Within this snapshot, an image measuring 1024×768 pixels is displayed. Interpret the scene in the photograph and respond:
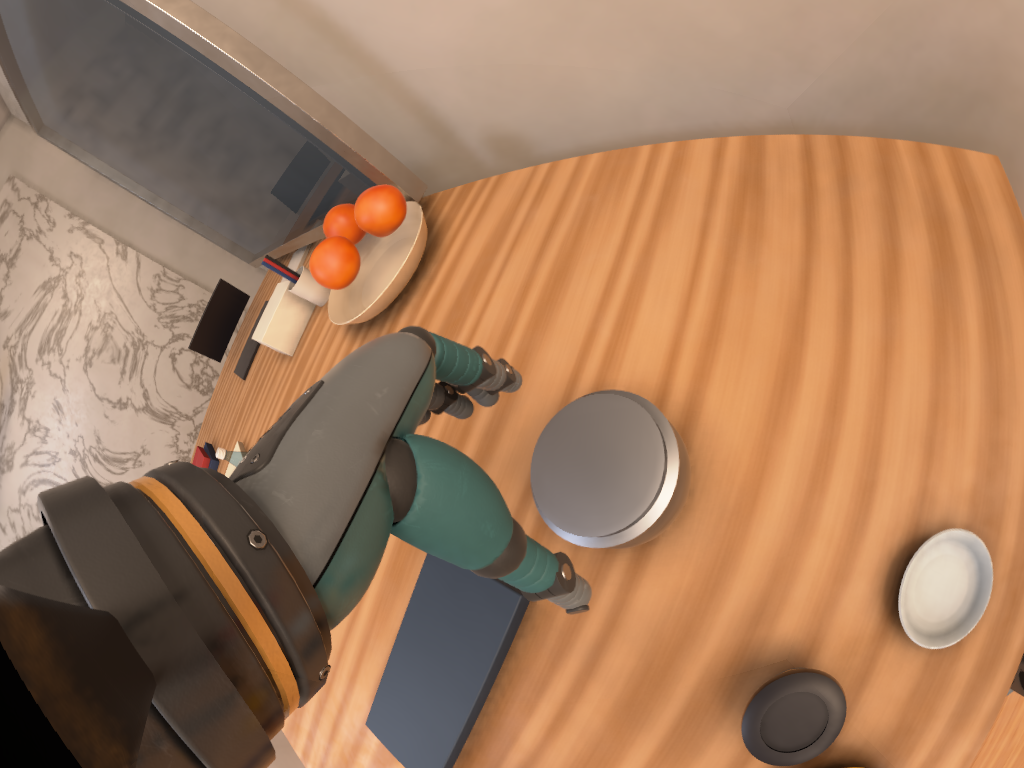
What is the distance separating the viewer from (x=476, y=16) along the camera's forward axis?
1.349 feet

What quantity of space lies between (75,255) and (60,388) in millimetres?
760

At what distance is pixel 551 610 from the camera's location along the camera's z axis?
31.0 cm

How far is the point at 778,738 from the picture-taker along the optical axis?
5.50 inches

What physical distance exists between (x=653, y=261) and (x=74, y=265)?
9.194ft

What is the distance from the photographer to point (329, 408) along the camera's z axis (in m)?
0.092

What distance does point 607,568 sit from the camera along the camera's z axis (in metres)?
0.299

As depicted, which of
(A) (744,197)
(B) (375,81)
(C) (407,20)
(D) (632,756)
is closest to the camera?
(D) (632,756)

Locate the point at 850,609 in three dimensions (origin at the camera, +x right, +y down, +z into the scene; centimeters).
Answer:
(23.0, 15.3, 17.8)

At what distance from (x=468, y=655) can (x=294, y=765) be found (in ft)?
7.348

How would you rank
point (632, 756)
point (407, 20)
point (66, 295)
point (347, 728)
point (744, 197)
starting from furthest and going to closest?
point (66, 295), point (407, 20), point (347, 728), point (744, 197), point (632, 756)

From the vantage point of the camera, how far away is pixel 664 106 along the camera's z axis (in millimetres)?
472

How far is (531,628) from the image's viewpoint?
313 mm

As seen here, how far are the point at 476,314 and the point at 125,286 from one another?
2.463m

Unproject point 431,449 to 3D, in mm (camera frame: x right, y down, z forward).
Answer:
(-20, 17, 101)

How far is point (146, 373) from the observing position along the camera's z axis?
1.729 meters

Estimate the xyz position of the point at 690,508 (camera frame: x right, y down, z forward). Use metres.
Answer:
(0.136, 0.095, 0.280)

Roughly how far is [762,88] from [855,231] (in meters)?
0.272

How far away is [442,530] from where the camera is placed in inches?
3.88

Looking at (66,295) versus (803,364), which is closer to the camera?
(803,364)

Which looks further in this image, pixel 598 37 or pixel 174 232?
pixel 174 232

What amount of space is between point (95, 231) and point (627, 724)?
9.574 feet
